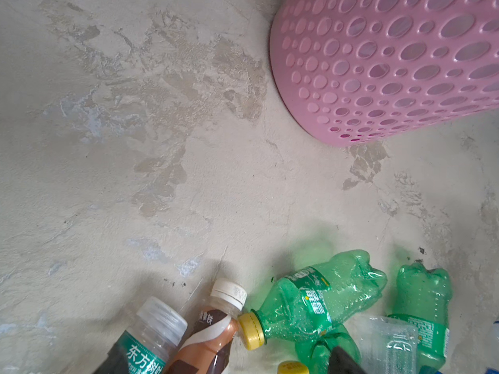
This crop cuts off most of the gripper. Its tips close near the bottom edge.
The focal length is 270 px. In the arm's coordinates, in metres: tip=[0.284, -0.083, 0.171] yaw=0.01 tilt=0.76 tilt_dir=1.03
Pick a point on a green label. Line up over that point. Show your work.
Green label: at (146, 366)
Spot straight below the gripper: (150, 303)
Gap right in the image ≈ -0.005 m
Gap up in the image ≈ -0.038 m
Image right, in the arm's axes = (cos(yaw), sin(yaw)) = (cos(0.01), sin(0.01)) = (1.000, 0.010)
Image up, in the arm's axes = (-sin(yaw), cos(yaw)) = (-0.010, 1.000)
Move = gap right · image right + gap up · image up = -0.005 · (1.000, 0.010) + (-0.038) · (-0.010, 1.000) = (-0.005, -0.038) m
New position = tip + move = (0.284, -0.083) + (-0.005, -0.038) = (0.279, -0.121) m
Length of the move = √((-0.005)² + (-0.038)²) = 0.038 m
Already lined up (within 0.02 m)? 0.038 ≥ 0.02, so no
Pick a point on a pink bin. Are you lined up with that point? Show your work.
Pink bin: at (397, 54)
Spot straight below the gripper: (150, 303)
Gap right in the image ≈ 0.163 m
Gap up in the image ≈ 0.180 m
Image right, in the arm's axes = (cos(yaw), sin(yaw)) = (cos(0.01), sin(0.01)) = (1.000, 0.010)
Image up, in the arm's axes = (-sin(yaw), cos(yaw)) = (-0.010, 1.000)
Move = gap right · image right + gap up · image up = 0.163 · (1.000, 0.010) + 0.180 · (-0.010, 1.000) = (0.161, 0.182) m
New position = tip + move = (0.284, -0.083) + (0.161, 0.182) = (0.445, 0.099) m
Length of the move = √(0.161² + 0.182²) = 0.243 m
Lined up (within 0.02 m)? 0.243 ≥ 0.02, so no
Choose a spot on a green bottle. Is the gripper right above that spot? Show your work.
Green bottle: at (424, 288)
Spot straight below the gripper: (150, 303)
Gap right in the image ≈ 0.342 m
Gap up in the image ≈ -0.007 m (measured parallel to the ground, though from here the point appears above the landing spot)
Image right, in the arm's axes = (cos(yaw), sin(yaw)) = (cos(0.01), sin(0.01)) = (1.000, 0.010)
Image up, in the arm's axes = (-sin(yaw), cos(yaw)) = (-0.010, 1.000)
Move = gap right · image right + gap up · image up = 0.342 · (1.000, 0.010) + (-0.007) · (-0.010, 1.000) = (0.342, -0.004) m
New position = tip + move = (0.284, -0.083) + (0.342, -0.004) = (0.626, -0.087) m
Length of the move = √(0.342² + (-0.004)²) = 0.342 m
Lined up (within 0.02 m)? 0.342 ≥ 0.02, so no
